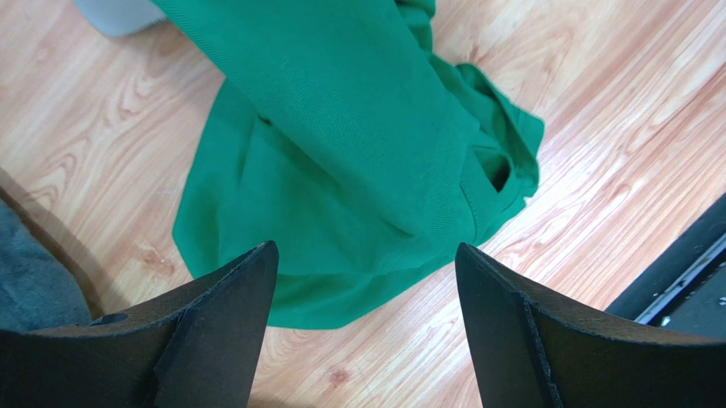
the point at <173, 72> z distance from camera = 27 cm.
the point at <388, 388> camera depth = 29 cm.
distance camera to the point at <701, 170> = 27 cm.
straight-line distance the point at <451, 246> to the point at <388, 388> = 13 cm.
